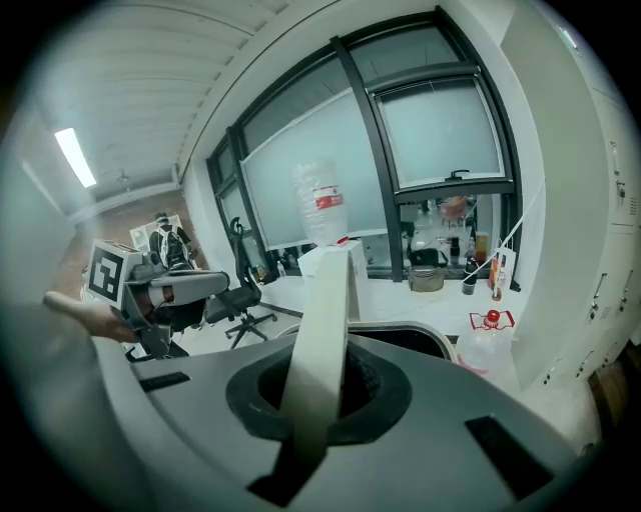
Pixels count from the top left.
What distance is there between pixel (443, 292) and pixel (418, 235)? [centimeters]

~52.7 cm

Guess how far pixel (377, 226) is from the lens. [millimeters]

~1204 mm

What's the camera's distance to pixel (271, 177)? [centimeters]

~157.1 cm

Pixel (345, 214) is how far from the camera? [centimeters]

~80.1 cm

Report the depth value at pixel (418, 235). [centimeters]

~118.0 cm

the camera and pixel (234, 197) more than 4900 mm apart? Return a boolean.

false

